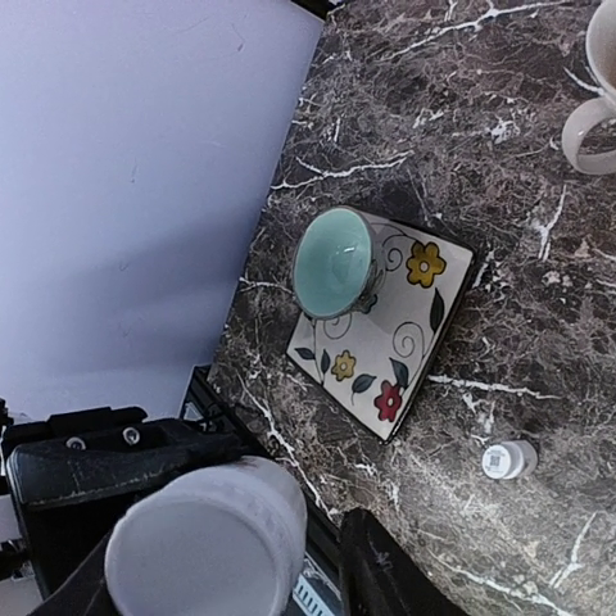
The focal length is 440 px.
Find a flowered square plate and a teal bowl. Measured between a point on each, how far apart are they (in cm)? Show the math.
Flowered square plate: pixel (368, 358), depth ≈ 45.7 cm
Teal bowl: pixel (335, 250), depth ≈ 47.2 cm
Gap across the image ≈ 12.1 cm
Depth gap = 47.2 - 45.7 = 1.5 cm
Total distance = √(gap across the image² + depth gap²) = √(12.1² + 1.5²) = 12.2 cm
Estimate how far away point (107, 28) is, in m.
0.564
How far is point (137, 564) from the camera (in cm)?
6.0
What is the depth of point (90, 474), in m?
0.111
